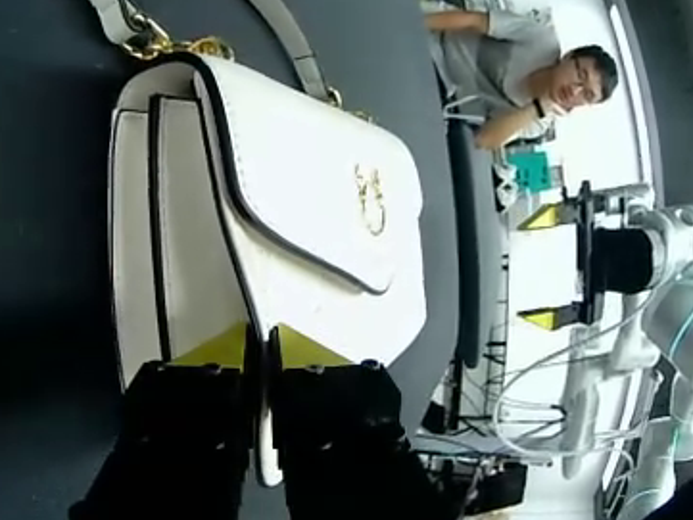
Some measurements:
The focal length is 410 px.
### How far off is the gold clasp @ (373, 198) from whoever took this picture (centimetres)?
Roughly 17.2 centimetres

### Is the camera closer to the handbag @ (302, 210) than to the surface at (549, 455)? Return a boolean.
True

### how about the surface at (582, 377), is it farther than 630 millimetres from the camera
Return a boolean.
True

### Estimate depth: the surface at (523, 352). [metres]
Roughly 4.667 metres

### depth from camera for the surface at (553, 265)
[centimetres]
Roughly 458.0 centimetres

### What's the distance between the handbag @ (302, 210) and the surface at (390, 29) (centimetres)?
Roughly 42.9 centimetres

